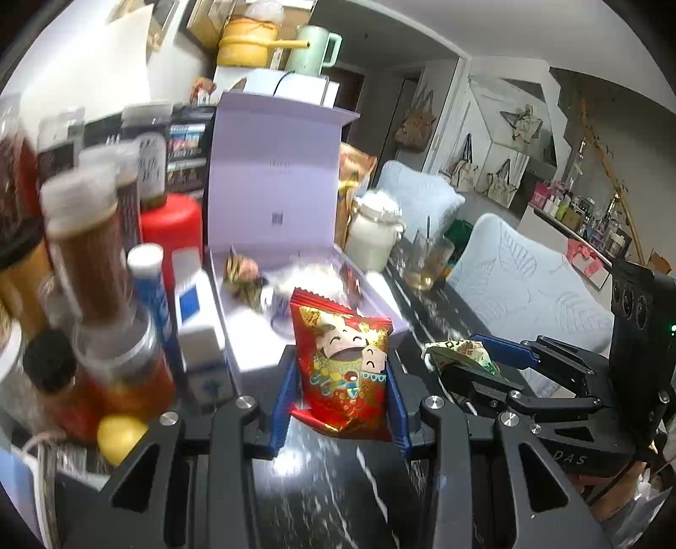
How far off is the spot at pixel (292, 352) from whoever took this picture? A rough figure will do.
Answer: 11 cm
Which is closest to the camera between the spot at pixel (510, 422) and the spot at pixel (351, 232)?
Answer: The spot at pixel (510, 422)
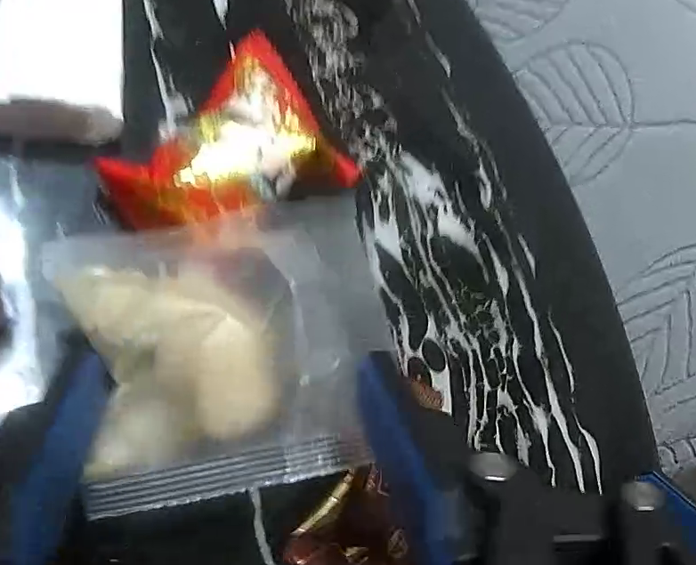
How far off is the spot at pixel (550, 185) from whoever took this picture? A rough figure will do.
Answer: 27 cm
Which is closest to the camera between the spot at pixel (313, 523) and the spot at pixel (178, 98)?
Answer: The spot at pixel (313, 523)
